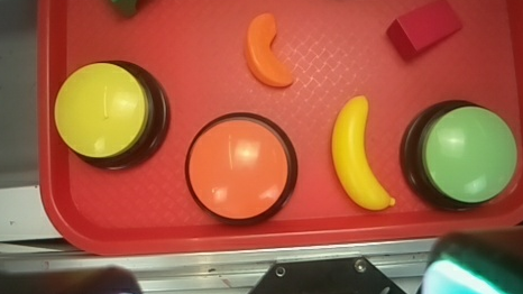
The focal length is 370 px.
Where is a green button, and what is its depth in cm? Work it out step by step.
Pixel: (470, 145)
Edges: (470, 107), (470, 202)
Apparent size = 202 − 107 = 95 px
Real size ≈ 7.2 cm
Depth = focal length × real size ÷ apparent size = 370 × 7.2 ÷ 95 = 28.0 cm
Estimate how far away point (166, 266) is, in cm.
28.7
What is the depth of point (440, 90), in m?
0.306
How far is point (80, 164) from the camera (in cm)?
29.4
